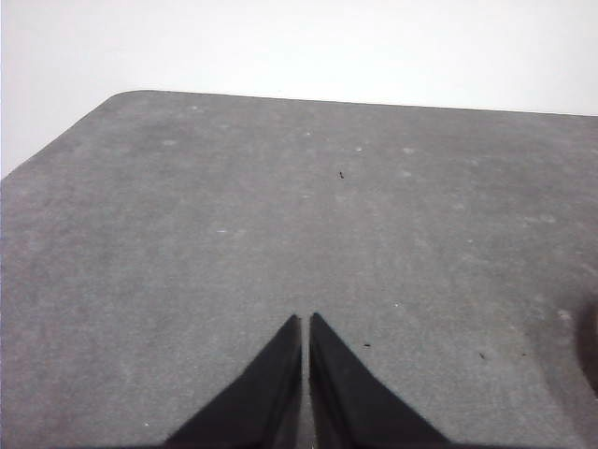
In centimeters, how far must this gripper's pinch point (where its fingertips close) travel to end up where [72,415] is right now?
16.9

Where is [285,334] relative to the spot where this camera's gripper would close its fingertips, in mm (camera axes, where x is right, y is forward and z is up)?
(-6, -15, 2)

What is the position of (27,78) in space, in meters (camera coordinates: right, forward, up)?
(-0.440, 0.672, 0.232)

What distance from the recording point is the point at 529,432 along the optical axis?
0.227 meters

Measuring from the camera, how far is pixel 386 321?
290mm

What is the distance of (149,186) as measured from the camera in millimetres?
425

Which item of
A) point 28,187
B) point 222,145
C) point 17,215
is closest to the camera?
point 17,215

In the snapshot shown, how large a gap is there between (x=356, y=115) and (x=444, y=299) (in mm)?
404

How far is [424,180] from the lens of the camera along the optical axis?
478 mm

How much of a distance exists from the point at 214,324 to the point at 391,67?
540mm

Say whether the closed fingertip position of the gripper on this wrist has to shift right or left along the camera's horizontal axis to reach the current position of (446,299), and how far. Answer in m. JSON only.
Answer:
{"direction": "right", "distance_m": 0.102}

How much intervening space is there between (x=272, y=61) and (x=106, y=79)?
10.40 inches

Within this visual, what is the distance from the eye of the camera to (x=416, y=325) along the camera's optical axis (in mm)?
288

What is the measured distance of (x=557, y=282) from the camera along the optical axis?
0.338 metres

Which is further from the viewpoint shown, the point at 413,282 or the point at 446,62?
the point at 446,62

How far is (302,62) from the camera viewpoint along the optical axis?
667 millimetres

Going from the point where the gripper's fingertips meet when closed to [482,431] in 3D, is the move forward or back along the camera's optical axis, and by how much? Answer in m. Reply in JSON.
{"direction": "forward", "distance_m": 0.103}

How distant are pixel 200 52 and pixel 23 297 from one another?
0.487 m

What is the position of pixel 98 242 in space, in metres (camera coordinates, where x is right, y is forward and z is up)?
(-0.166, 0.342, -0.014)

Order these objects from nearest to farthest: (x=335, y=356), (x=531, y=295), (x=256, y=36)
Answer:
(x=335, y=356) < (x=531, y=295) < (x=256, y=36)

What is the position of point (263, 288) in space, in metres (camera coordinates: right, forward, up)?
(-0.031, 0.309, -0.046)

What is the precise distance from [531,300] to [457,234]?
90 mm

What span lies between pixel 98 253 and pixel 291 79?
455mm

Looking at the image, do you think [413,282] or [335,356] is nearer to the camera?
[335,356]

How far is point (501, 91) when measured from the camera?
696mm

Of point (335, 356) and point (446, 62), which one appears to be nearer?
point (335, 356)

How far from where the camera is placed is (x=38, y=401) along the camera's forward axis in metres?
0.224
